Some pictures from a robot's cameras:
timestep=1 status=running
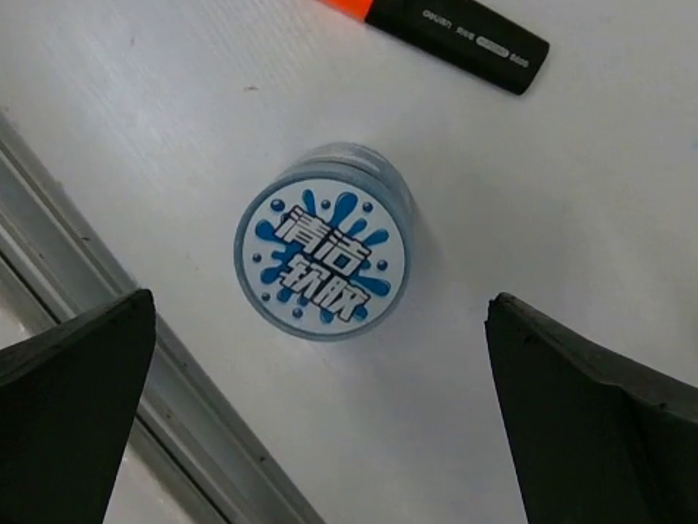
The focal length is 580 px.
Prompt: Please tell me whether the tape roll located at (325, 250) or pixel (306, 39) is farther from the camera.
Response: Pixel (306, 39)

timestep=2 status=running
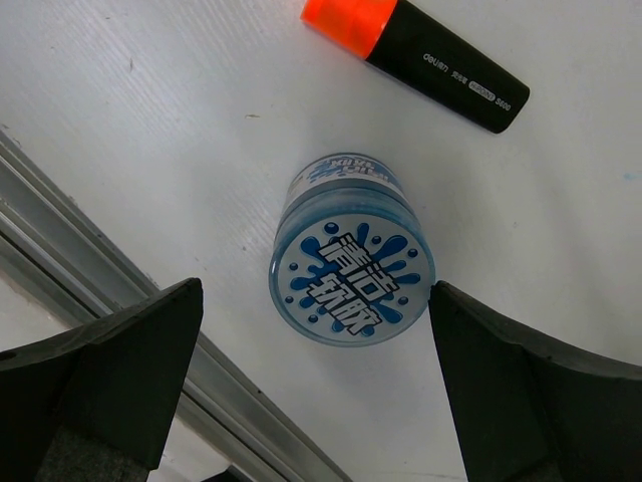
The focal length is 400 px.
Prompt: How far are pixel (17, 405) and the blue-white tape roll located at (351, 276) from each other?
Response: 4.1 in

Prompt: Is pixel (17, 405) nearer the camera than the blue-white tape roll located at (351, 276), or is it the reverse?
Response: Pixel (17, 405)

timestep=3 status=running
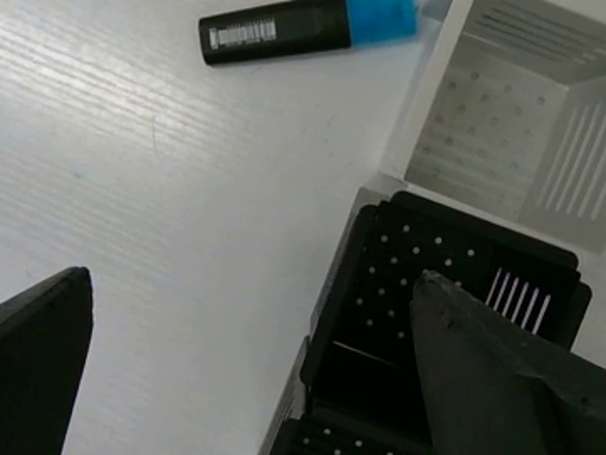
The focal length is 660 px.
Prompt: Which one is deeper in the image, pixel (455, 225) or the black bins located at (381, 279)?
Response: The black bins located at (381, 279)

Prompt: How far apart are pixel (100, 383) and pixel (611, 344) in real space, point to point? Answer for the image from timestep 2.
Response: 11.5 in

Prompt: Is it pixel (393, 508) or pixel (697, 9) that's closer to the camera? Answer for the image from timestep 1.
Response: Pixel (697, 9)

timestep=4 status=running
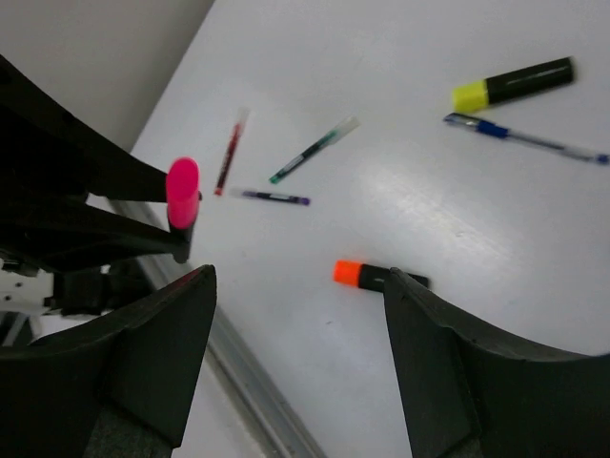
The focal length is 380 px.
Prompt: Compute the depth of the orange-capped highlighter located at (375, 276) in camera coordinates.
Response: 15.6 in

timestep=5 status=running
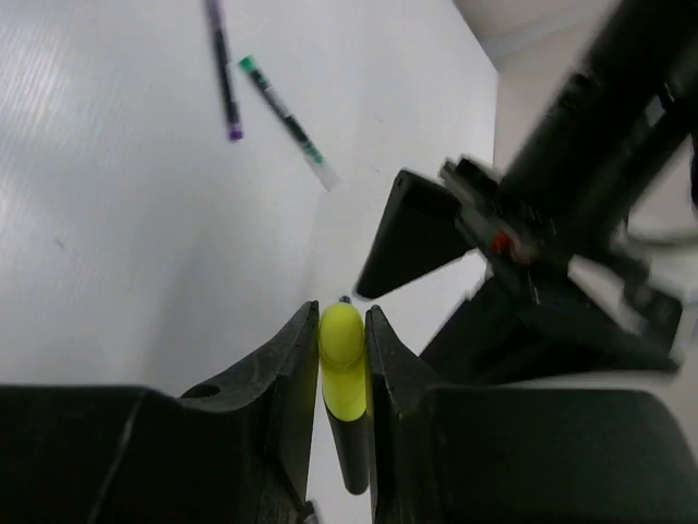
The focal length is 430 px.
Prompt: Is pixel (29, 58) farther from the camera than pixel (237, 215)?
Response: No

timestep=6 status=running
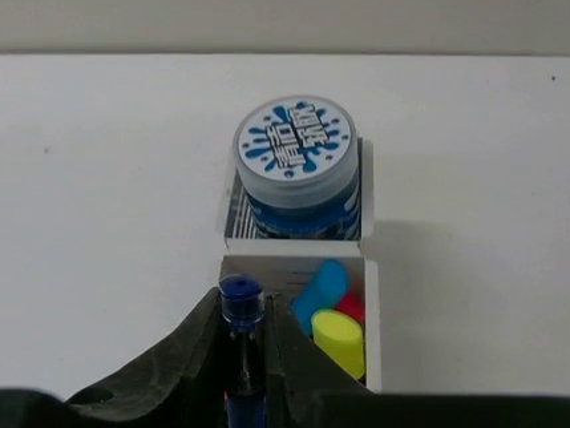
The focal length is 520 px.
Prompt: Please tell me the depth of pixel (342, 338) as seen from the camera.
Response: 9.4 in

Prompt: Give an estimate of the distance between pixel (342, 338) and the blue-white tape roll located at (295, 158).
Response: 3.5 in

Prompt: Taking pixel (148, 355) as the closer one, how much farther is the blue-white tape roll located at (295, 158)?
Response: 6.5 in

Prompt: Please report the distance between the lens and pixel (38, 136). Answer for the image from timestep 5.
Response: 9.6 in

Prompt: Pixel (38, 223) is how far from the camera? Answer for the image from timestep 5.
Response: 9.5 in

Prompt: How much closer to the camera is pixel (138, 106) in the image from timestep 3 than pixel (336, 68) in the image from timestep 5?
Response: 4.6 in

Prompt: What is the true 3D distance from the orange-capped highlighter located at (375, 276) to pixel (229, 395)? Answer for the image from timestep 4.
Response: 10.4 in

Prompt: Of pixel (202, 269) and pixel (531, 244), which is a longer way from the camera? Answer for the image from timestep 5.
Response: Pixel (202, 269)

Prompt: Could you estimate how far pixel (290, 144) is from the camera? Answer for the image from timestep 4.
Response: 20.3 in

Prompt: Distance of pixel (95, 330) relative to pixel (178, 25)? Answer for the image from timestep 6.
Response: 12.6 in

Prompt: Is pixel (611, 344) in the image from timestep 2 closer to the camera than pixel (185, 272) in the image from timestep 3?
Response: Yes

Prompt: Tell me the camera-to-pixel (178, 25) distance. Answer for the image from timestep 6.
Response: 20.9 in

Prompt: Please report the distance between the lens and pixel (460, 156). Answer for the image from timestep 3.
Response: 13.0 in

